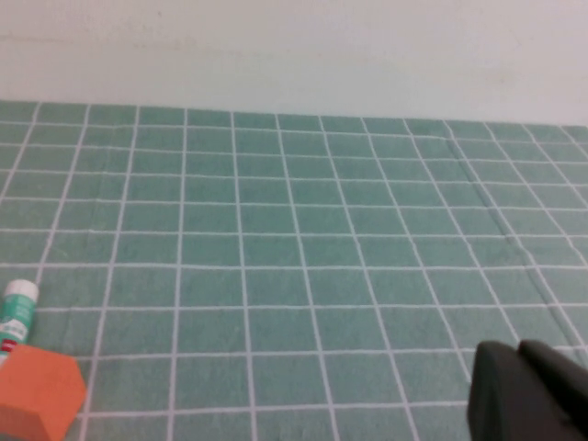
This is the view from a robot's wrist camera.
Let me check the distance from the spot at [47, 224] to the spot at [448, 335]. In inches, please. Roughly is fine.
13 in.
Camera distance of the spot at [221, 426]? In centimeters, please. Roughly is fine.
33 cm.
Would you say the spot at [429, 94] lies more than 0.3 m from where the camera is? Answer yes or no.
Yes.
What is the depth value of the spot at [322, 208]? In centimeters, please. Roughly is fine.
51 cm.
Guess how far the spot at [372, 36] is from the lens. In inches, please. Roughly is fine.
23 in.
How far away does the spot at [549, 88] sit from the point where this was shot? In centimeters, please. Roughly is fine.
66 cm.
